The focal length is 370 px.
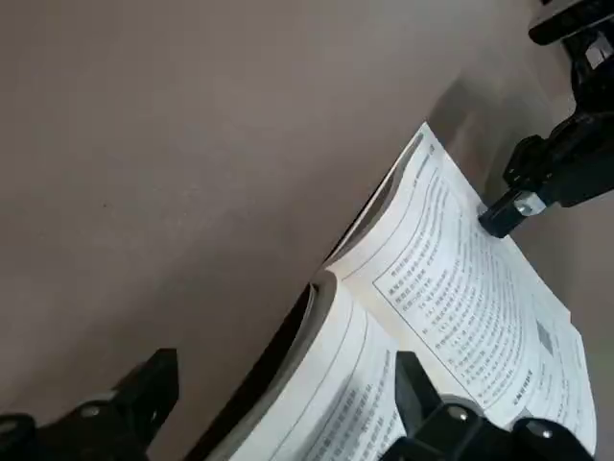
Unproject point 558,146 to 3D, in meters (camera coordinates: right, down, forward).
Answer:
(0.190, -0.068, 0.280)

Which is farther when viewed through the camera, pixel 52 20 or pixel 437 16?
pixel 437 16

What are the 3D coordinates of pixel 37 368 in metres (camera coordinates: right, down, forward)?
(-0.097, 0.047, 0.132)

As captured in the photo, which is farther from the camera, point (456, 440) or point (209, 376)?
point (209, 376)

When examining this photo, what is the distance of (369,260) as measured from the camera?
20.6 cm

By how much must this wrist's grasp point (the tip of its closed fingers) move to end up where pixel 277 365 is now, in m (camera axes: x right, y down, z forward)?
(-0.007, 0.013, 0.027)

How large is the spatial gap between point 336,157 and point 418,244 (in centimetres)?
7.5

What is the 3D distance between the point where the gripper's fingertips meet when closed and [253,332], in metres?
0.030

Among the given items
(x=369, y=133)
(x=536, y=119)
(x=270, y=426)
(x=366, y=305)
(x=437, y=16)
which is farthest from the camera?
(x=536, y=119)

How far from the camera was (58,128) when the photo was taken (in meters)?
0.152

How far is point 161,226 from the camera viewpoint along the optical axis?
167 mm

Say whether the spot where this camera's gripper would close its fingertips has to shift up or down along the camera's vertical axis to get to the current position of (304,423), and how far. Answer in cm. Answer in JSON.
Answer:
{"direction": "down", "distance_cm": 2.1}

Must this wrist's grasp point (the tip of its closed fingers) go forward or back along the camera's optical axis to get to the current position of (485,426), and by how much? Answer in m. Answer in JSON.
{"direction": "back", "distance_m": 0.062}

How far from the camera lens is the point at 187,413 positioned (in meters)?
0.155

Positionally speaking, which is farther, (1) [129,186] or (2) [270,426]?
(1) [129,186]

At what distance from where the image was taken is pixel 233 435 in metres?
0.136

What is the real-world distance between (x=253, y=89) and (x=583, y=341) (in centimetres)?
39.4

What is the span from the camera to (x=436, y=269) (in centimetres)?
22.7

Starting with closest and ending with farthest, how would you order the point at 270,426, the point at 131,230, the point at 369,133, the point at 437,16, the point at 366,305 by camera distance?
the point at 270,426
the point at 131,230
the point at 366,305
the point at 369,133
the point at 437,16

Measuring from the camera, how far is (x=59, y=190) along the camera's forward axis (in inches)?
5.81

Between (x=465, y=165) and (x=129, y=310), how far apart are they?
0.284 m

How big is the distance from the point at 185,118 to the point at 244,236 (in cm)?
6.6

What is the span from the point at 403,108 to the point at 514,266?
0.163m

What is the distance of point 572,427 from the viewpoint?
0.847 ft

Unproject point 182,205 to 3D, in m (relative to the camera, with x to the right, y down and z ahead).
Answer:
(-0.059, -0.014, 0.174)

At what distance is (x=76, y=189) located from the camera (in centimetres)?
15.1

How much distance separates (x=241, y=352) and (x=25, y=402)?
0.266 feet
